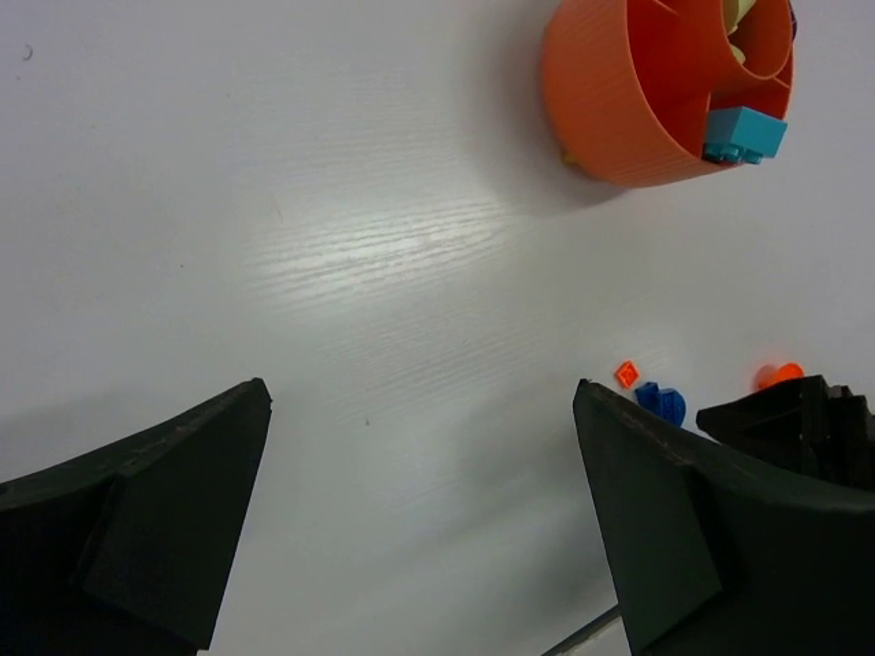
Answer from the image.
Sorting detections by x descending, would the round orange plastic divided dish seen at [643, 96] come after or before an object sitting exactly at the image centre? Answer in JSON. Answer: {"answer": "before"}
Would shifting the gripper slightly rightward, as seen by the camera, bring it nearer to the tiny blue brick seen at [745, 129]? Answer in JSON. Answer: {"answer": "yes"}
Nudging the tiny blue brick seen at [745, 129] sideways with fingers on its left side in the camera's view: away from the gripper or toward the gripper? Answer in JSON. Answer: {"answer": "away from the gripper"}
